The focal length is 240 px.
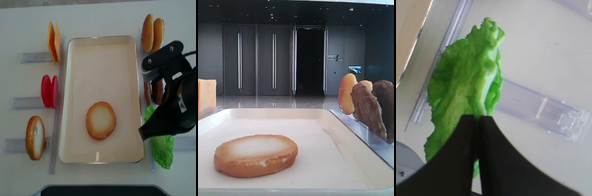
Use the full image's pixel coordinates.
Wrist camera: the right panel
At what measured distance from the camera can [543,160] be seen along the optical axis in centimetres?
28.5

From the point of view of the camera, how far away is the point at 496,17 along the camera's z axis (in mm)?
235

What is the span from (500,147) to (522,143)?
7.53 inches

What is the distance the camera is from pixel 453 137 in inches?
3.75

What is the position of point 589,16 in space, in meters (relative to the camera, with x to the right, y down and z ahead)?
(0.098, -0.085, 0.254)

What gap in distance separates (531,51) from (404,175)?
1.283ft

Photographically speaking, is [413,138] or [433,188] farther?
[413,138]

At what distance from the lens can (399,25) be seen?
21.6 cm

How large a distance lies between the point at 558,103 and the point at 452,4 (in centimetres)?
15.3

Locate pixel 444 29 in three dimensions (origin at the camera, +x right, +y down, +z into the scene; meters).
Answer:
(-0.048, -0.066, 0.228)

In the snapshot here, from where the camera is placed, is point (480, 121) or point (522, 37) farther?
point (522, 37)

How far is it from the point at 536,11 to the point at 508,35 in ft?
0.119

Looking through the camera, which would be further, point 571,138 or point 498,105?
point 571,138

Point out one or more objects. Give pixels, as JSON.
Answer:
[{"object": "clear rack", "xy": [540, 110]}, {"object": "bright green lettuce", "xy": [466, 77]}]

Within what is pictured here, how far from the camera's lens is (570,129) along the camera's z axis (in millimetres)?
282

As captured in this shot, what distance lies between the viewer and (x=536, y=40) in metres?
0.249

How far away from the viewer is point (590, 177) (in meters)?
0.302

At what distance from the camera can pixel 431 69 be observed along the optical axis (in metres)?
0.234
